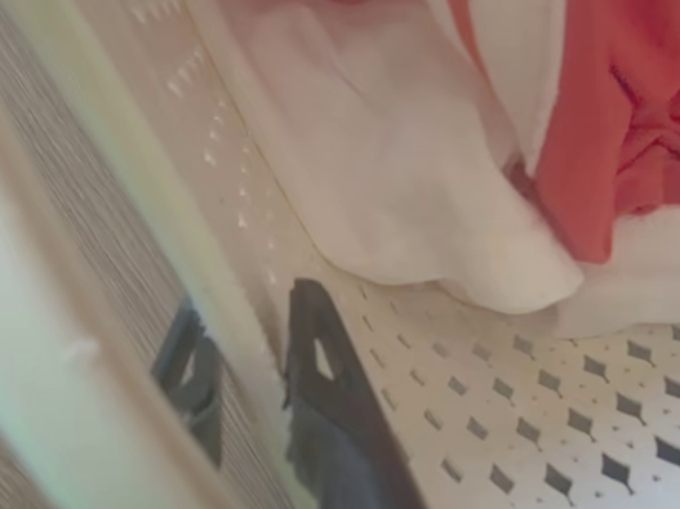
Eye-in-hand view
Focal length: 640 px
(1) How much farther from the camera is pixel (65, 129) than pixel (528, 412), in cm? Round it. Reply in plain English.
Solution: It's 14 centimetres deeper.
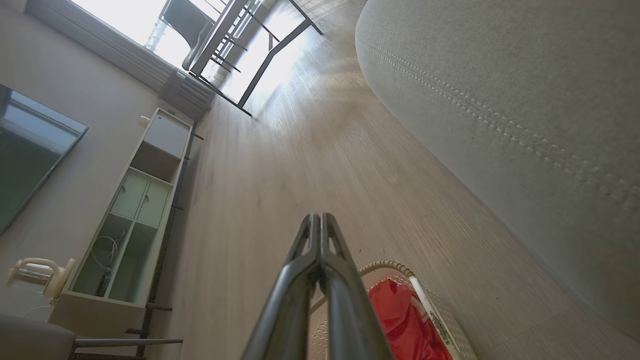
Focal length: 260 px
(2) How much farther from the camera is pixel (553, 217) than pixel (600, 231), in cm? Round it. Reply in plain English.
Solution: It's 3 centimetres deeper.
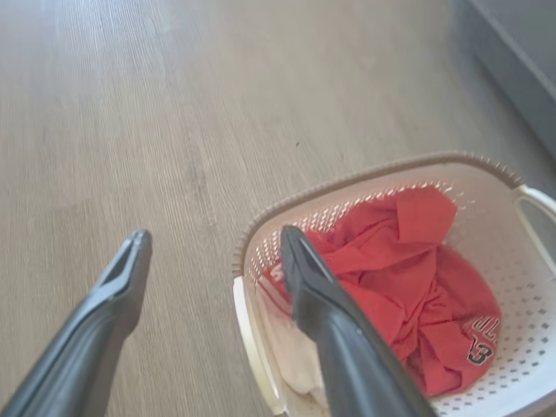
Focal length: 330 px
(3) How much farther from the camera is pixel (365, 22) than pixel (113, 132), in cm? Round it. Reply in plain English.
Solution: It's 9 centimetres deeper.
